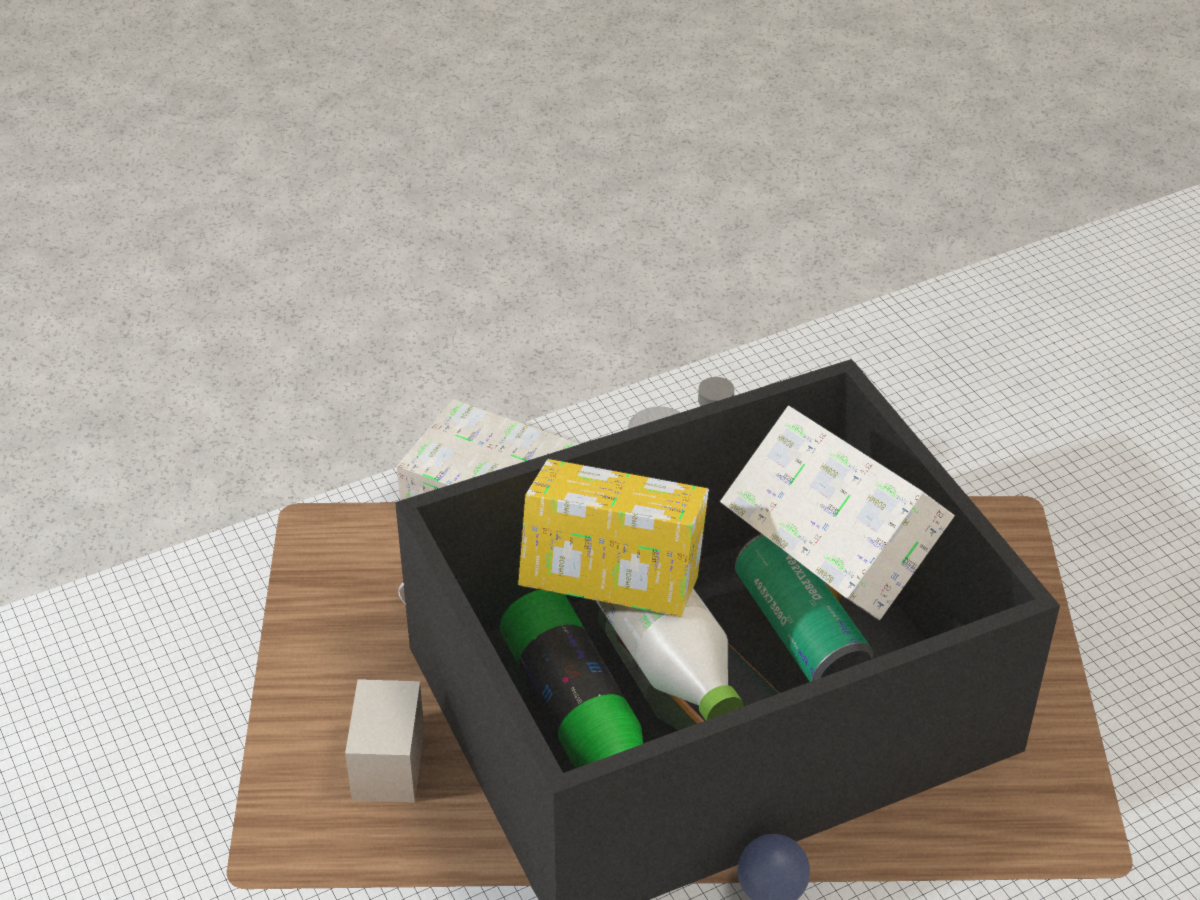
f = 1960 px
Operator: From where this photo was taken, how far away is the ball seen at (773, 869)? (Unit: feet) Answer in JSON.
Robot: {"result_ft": 4.6}
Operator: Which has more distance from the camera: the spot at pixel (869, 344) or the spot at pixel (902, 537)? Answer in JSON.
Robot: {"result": "spot at pixel (869, 344)"}
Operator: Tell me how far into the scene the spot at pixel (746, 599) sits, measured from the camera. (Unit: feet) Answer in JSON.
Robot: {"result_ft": 5.4}
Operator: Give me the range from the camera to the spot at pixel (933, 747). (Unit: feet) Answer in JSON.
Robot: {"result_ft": 4.8}
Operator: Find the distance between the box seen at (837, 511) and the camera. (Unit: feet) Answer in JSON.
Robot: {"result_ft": 4.7}
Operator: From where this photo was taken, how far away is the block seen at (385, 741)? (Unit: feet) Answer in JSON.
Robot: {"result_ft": 4.8}
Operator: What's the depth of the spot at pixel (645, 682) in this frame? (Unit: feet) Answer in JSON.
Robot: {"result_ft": 5.0}
